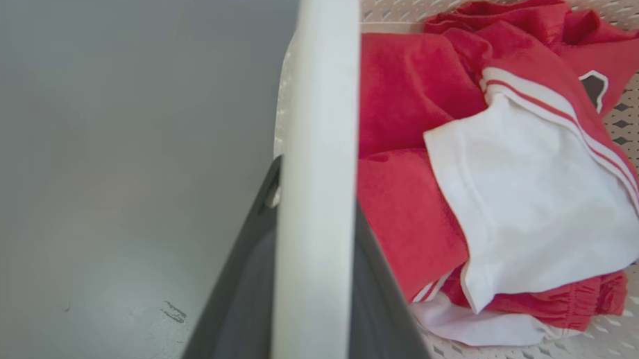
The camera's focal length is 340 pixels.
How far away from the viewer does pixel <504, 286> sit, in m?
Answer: 0.213
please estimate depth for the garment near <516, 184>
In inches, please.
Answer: 7.5
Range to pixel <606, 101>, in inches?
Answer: 9.1
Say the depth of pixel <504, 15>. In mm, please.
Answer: 216
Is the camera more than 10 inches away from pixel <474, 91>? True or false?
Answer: false
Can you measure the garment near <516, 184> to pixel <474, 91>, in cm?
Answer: 5.6
